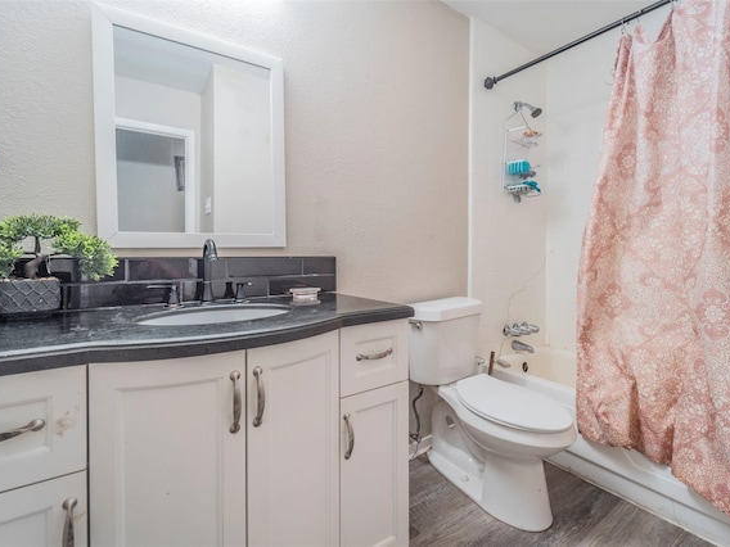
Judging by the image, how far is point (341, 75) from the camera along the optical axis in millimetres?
1643

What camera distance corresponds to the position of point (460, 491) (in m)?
1.64

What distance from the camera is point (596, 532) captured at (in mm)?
1383

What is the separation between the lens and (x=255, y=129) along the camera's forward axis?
145 cm

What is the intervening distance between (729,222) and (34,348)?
1982mm

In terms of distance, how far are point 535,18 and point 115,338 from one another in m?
2.56

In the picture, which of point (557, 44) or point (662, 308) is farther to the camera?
point (557, 44)

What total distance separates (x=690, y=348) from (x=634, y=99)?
3.60ft

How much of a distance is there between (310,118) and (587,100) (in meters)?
1.85

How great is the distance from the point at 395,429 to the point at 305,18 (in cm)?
167

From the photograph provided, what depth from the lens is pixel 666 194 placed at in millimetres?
1462

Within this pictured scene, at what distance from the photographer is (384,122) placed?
178 centimetres

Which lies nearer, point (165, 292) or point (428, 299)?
point (165, 292)

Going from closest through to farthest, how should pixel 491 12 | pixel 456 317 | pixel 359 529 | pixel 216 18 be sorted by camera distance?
pixel 359 529, pixel 216 18, pixel 456 317, pixel 491 12

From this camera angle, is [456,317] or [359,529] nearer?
[359,529]

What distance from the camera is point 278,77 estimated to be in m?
1.46

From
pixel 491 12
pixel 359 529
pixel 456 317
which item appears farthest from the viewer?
pixel 491 12

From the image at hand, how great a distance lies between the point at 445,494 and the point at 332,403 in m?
0.98

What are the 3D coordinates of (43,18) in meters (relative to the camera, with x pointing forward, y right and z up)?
(1.10, -0.95, 0.76)

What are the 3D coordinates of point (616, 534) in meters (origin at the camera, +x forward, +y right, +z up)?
(1.37, 0.97, -1.01)

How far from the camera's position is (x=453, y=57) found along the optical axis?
6.62ft

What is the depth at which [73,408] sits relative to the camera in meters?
0.70

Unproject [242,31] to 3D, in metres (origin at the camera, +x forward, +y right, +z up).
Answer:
(1.41, -0.47, 0.94)
